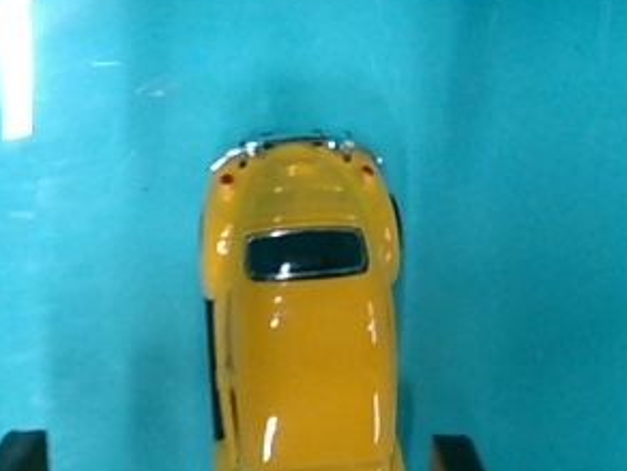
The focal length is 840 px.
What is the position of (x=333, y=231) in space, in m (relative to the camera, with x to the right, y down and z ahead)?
(0.004, -0.001, 0.170)

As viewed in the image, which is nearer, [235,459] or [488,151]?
[235,459]

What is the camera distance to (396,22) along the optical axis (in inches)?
7.81

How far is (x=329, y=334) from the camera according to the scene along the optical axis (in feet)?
0.569

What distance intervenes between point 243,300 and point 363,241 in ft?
0.090

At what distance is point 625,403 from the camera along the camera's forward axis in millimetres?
233

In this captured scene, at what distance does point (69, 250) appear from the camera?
0.206 meters

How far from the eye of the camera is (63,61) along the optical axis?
0.635 ft

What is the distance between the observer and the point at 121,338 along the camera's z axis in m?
0.214

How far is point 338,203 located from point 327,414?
4.4cm

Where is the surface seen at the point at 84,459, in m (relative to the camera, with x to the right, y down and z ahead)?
(-0.059, 0.057, 0.220)

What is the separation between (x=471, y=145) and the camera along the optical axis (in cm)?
20.9

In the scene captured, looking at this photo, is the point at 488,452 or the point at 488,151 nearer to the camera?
the point at 488,151

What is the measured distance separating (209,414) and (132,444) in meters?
0.022

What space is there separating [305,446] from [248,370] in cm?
2.0

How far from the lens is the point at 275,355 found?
174 millimetres

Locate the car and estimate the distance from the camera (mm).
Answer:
(301, 358), 174 mm
